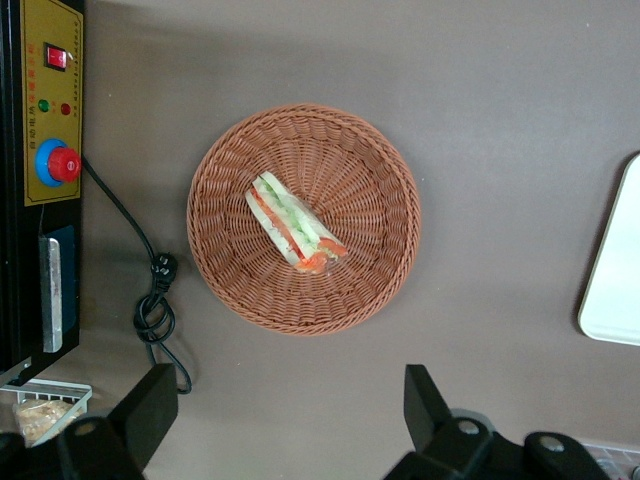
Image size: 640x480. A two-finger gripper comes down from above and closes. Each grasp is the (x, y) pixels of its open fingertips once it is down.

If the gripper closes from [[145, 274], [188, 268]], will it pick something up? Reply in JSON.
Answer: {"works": false, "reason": "off_balance"}

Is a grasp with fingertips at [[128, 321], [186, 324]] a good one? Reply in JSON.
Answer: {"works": true}

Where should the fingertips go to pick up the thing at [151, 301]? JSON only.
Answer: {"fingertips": [[129, 306], [180, 304]]}

